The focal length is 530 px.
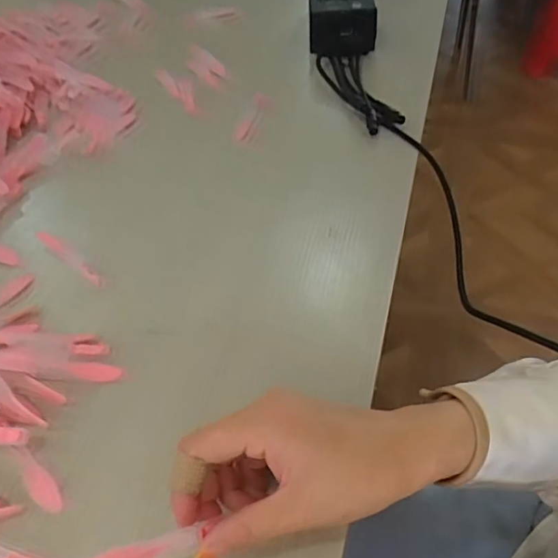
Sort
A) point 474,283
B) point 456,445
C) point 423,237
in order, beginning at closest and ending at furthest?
point 456,445 < point 474,283 < point 423,237

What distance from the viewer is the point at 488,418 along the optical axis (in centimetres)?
28.3

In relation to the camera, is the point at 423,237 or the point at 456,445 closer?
the point at 456,445

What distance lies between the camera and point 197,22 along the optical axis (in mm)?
707

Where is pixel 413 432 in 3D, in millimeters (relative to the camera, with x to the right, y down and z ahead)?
(72, 82, 274)

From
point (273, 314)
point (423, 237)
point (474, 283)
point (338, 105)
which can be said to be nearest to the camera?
point (338, 105)

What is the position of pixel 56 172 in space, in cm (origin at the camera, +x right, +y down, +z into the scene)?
(-21.5, -10.2, 53.7)

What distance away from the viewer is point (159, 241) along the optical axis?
62.3 centimetres

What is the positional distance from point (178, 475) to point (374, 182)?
0.401m

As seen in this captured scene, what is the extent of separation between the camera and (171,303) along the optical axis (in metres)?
0.659

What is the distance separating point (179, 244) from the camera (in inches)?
24.87

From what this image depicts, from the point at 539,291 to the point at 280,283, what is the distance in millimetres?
877

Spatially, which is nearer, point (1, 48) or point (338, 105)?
point (338, 105)

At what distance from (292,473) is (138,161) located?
0.418 metres

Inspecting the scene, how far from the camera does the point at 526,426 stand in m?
0.284

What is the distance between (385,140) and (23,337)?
36.1 cm

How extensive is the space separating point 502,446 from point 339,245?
382mm

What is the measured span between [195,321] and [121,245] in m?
0.134

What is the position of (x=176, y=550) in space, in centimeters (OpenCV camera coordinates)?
(-4.8, 12.9, 24.3)

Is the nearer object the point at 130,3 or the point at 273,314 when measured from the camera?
the point at 273,314

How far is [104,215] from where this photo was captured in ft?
1.906

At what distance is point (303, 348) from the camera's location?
0.707 metres

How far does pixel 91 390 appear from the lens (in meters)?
0.359
